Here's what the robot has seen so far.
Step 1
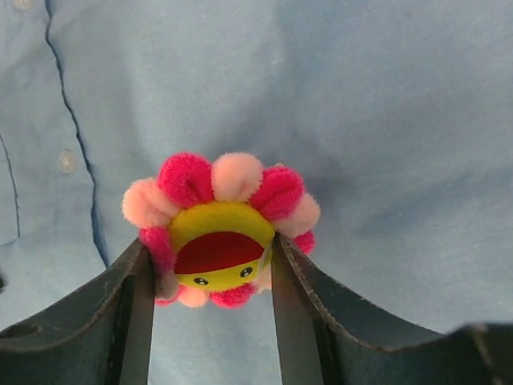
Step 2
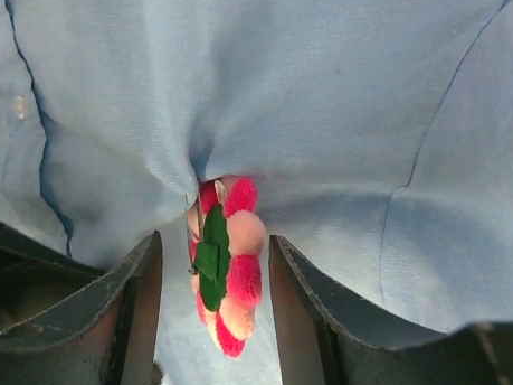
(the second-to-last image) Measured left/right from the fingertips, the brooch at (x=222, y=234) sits 2 mm right.
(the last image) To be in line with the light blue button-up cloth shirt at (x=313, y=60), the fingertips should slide 34 mm right.
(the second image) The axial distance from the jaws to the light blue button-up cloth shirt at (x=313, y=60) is 49 mm.
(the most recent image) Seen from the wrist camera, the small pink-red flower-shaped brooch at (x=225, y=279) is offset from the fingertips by 4 mm right.
